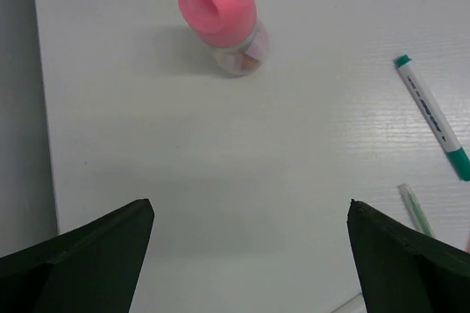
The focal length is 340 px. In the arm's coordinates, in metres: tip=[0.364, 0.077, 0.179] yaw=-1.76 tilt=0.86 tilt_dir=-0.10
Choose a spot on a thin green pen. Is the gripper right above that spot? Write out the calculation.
Thin green pen: at (411, 203)
Where the gripper would land: (273, 183)
Gap right in the picture ≈ 0.123 m
Gap up in the picture ≈ -0.019 m
Picture right, in the arm's axes = (cos(yaw), sin(yaw)) = (cos(-1.76), sin(-1.76)) = (-0.188, -0.982)
Picture up, in the arm's axes = (-sin(yaw), cos(yaw)) = (0.982, -0.188)
Move = gap right · picture right + gap up · picture up = 0.123 · (-0.188, -0.982) + (-0.019) · (0.982, -0.188) = (-0.042, -0.117) m
Target = tip + move = (0.364, 0.077) + (-0.042, -0.117) = (0.322, -0.040) m
Length of the move = √((-0.042)² + (-0.117)²) = 0.124 m
Lined up (within 0.02 m)? 0.124 ≥ 0.02, so no
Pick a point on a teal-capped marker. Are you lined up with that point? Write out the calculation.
Teal-capped marker: at (423, 96)
Where the gripper would land: (273, 183)
Gap right in the picture ≈ 0.131 m
Gap up in the picture ≈ 0.074 m
Picture right, in the arm's axes = (cos(yaw), sin(yaw)) = (cos(-1.76), sin(-1.76)) = (-0.188, -0.982)
Picture up, in the arm's axes = (-sin(yaw), cos(yaw)) = (0.982, -0.188)
Move = gap right · picture right + gap up · picture up = 0.131 · (-0.188, -0.982) + 0.074 · (0.982, -0.188) = (0.048, -0.143) m
Target = tip + move = (0.364, 0.077) + (0.048, -0.143) = (0.412, -0.066) m
Length of the move = √(0.048² + (-0.143)²) = 0.151 m
Lined up (within 0.02 m)? 0.151 ≥ 0.02, so no
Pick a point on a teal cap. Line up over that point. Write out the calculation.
Teal cap: at (458, 158)
Where the gripper would land: (273, 183)
Gap right in the picture ≈ 0.161 m
Gap up in the picture ≈ 0.021 m
Picture right, in the arm's axes = (cos(yaw), sin(yaw)) = (cos(-1.76), sin(-1.76)) = (-0.188, -0.982)
Picture up, in the arm's axes = (-sin(yaw), cos(yaw)) = (0.982, -0.188)
Move = gap right · picture right + gap up · picture up = 0.161 · (-0.188, -0.982) + 0.021 · (0.982, -0.188) = (-0.010, -0.162) m
Target = tip + move = (0.364, 0.077) + (-0.010, -0.162) = (0.354, -0.085) m
Length of the move = √((-0.010)² + (-0.162)²) = 0.162 m
Lined up to begin with (within 0.02 m)? 0.162 ≥ 0.02, so no
